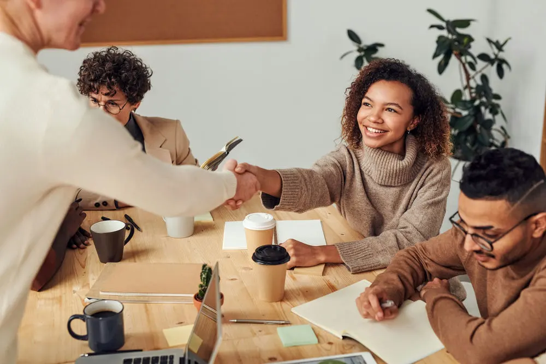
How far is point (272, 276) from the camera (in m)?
1.355
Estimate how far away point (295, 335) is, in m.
1.221
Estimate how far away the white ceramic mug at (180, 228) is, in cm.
176.5
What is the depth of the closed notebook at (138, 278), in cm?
146.5
